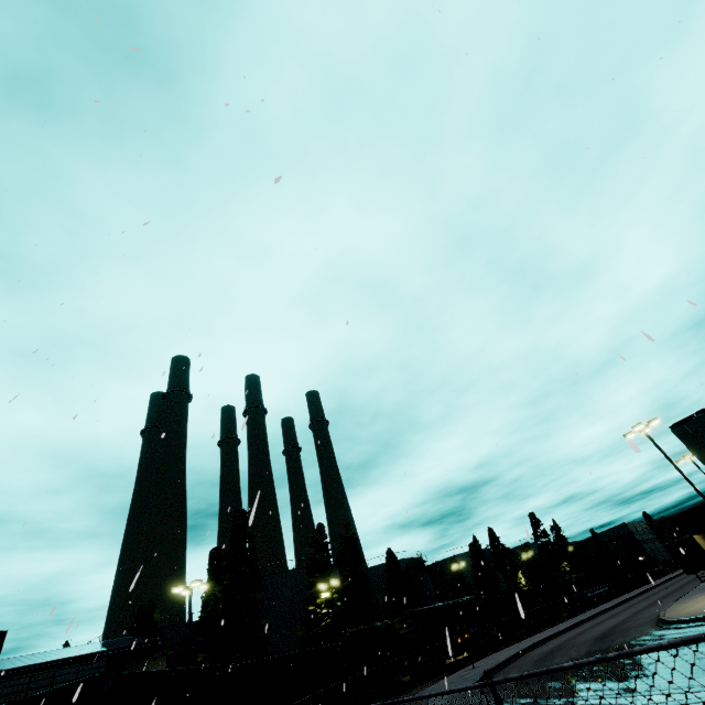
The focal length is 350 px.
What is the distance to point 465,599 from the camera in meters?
38.1

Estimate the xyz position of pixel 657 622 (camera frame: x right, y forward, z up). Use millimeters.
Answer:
(18591, 21516, -16507)

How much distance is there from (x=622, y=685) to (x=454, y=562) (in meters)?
55.0

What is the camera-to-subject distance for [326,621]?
35625 mm

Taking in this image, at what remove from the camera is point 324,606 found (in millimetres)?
37688

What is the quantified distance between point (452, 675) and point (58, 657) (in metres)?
29.0

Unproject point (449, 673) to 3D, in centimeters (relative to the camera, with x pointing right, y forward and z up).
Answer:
(863, 3119, -2841)

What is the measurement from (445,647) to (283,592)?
19.3 m

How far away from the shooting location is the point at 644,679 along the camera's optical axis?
11.6m

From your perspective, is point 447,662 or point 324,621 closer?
point 324,621

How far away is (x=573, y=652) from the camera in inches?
861

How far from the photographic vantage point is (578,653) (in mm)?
20781

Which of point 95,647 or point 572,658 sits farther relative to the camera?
point 95,647

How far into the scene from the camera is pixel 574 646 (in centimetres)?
2423

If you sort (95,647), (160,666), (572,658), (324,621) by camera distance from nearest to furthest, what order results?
(572,658) → (160,666) → (95,647) → (324,621)

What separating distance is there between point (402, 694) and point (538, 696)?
718 inches

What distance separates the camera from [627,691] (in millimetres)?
11000

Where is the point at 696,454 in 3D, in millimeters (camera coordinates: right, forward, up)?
(18784, 19234, -5560)

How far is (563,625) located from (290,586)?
31.6 m

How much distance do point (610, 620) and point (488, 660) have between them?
450 inches

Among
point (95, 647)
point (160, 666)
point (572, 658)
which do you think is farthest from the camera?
point (95, 647)

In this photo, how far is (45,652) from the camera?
96.3 feet

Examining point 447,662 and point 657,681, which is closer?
point 657,681
